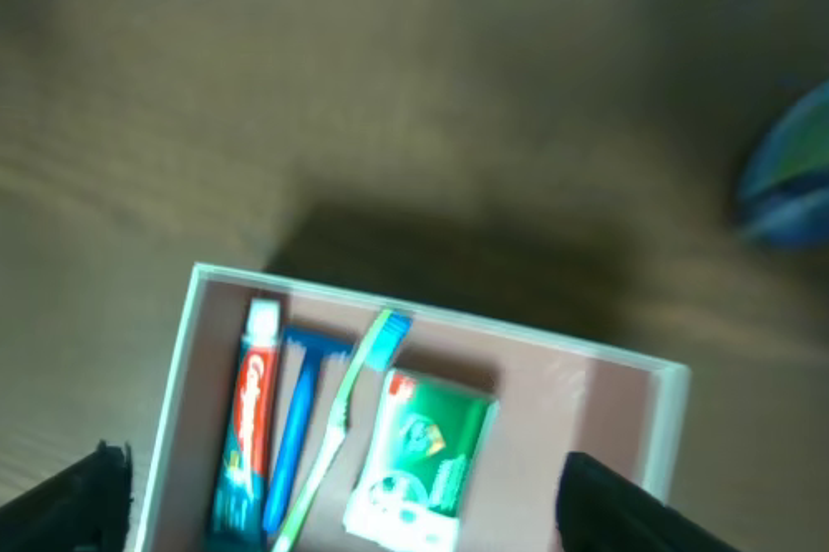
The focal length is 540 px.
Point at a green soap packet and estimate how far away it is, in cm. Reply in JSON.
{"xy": [433, 415], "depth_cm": 26.5}
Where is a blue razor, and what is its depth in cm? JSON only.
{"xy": [322, 348], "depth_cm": 29.3}
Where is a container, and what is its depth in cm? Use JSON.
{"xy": [591, 397], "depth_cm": 28.0}
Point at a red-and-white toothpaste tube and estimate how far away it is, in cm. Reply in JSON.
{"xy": [234, 532], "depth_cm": 29.9}
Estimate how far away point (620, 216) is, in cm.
28.3
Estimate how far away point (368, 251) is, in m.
0.302
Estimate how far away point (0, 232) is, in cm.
33.5
